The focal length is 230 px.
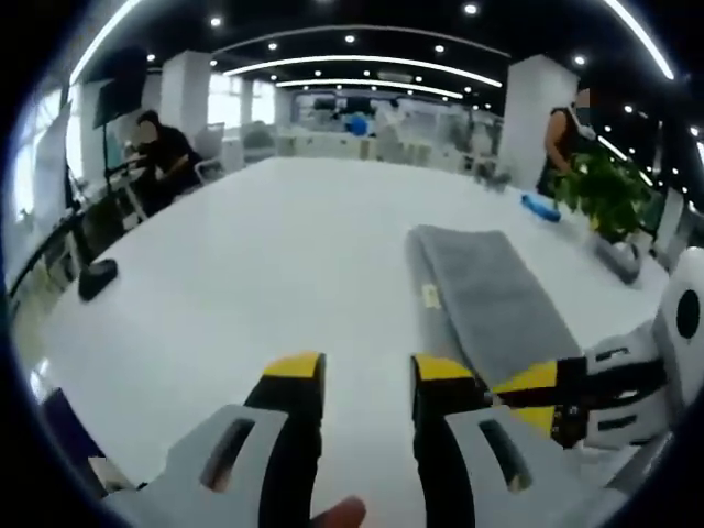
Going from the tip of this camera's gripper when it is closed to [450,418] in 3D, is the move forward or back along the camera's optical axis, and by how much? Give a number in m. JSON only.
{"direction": "back", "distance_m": 0.065}

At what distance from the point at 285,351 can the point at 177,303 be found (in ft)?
0.557

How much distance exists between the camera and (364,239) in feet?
1.366

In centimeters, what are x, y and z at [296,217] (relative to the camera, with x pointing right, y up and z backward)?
(-14.2, 9.1, -48.5)

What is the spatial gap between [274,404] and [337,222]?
16.72 inches

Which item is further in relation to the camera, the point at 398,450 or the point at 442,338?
the point at 442,338

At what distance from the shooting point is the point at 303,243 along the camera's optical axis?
0.385 meters

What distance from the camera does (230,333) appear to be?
0.681 ft

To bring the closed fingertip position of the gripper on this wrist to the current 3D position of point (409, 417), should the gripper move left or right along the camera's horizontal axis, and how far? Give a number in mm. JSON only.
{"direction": "right", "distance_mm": 40}

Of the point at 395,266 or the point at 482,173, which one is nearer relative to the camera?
the point at 395,266

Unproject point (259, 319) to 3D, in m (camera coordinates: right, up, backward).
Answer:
(-0.112, -0.065, -0.231)

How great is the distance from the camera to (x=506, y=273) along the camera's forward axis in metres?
0.327

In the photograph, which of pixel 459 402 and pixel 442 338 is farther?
pixel 442 338

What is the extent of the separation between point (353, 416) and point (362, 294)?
0.155m

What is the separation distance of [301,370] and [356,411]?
10.1 centimetres

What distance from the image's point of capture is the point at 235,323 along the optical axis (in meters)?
0.220

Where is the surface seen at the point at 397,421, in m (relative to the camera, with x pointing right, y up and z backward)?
(0.028, -0.127, -0.150)

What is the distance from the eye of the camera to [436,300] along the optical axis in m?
0.283

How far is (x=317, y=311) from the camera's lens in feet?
0.830

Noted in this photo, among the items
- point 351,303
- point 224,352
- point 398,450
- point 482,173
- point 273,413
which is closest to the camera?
point 273,413

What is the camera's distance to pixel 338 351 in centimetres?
20.9

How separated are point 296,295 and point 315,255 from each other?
97mm

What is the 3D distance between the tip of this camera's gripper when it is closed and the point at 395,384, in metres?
0.087

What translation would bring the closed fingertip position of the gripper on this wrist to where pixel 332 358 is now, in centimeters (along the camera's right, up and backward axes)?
(-2.5, -4.1, -7.8)

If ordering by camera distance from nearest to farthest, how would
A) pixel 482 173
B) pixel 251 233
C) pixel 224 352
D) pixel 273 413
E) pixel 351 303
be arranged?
1. pixel 273 413
2. pixel 224 352
3. pixel 351 303
4. pixel 251 233
5. pixel 482 173

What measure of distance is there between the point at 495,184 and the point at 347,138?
6.442 feet

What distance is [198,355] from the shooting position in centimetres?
17.5
